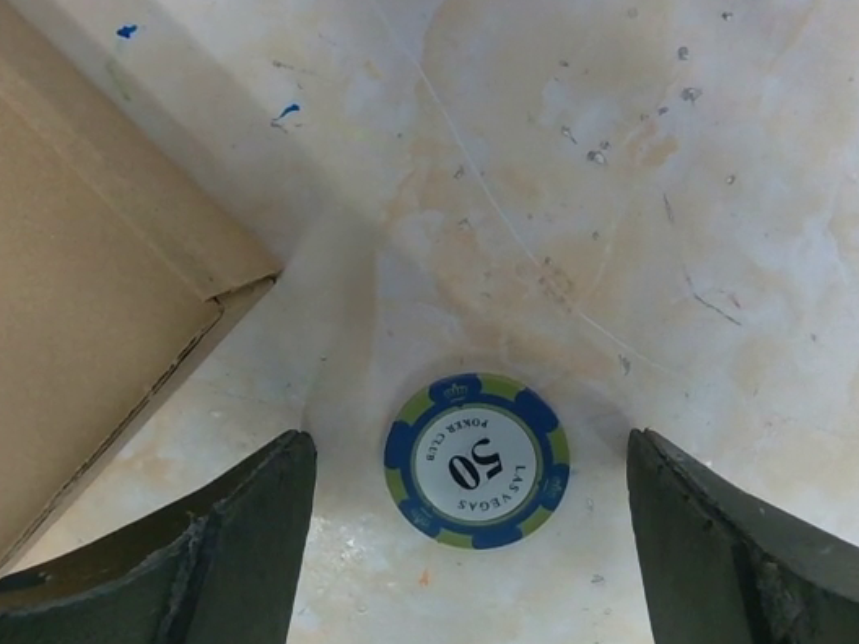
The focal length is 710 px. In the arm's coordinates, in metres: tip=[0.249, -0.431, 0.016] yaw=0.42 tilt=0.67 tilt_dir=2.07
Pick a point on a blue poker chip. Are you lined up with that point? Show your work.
Blue poker chip: pixel (477, 451)
Going straight down, the gripper lands at: (472, 435)
Error right in the image ≈ 0.001 m
Error up in the image ≈ -0.003 m
Image right, in the arm's axes = (cos(yaw), sin(yaw)) = (cos(0.42), sin(0.42)) = (0.913, 0.408)
Image up, in the arm's axes = (-sin(yaw), cos(yaw)) = (-0.408, 0.913)
Move = error right × image right + error up × image up = 0.001 × (0.913, 0.408) + (-0.003) × (-0.408, 0.913) = (0.002, -0.002) m
Target = tip + move = (0.249, -0.431) + (0.002, -0.002) = (0.251, -0.433) m
Length of the move = √(0.002² + (-0.002)²) = 0.003 m
Lined up (within 0.02 m)? 0.003 < 0.02, so yes
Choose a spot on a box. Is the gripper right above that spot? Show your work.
Box: pixel (17, 272)
Going straight down, the gripper lands at: (472, 435)
Error right in the image ≈ -0.095 m
Error up in the image ≈ 0.036 m
Image right, in the arm's axes = (cos(yaw), sin(yaw)) = (cos(0.42), sin(0.42)) = (0.913, 0.408)
Image up, in the arm's axes = (-sin(yaw), cos(yaw)) = (-0.408, 0.913)
Move = error right × image right + error up × image up = -0.095 × (0.913, 0.408) + 0.036 × (-0.408, 0.913) = (-0.101, -0.006) m
Target = tip + move = (0.249, -0.431) + (-0.101, -0.006) = (0.148, -0.437) m
Length of the move = √((-0.101)² + (-0.006)²) = 0.101 m
Lined up (within 0.02 m)? 0.101 ≥ 0.02, so no
